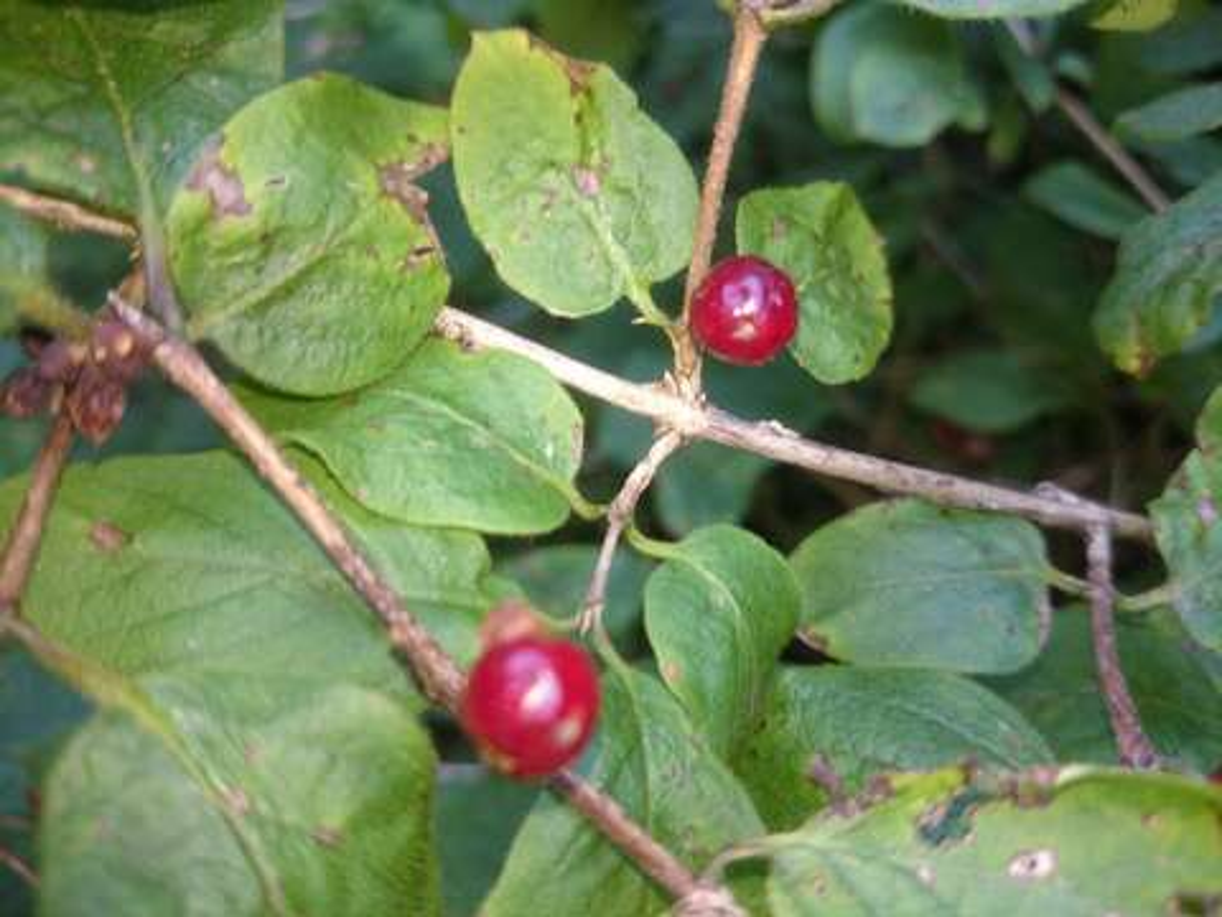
In this image, the depth of the green leaf seen at [446, 441] is roughly 0.167m.
Measured point to point, the green leaf seen at [446, 441] and the thin twig seen at [787, 441] are 0.029m apart.
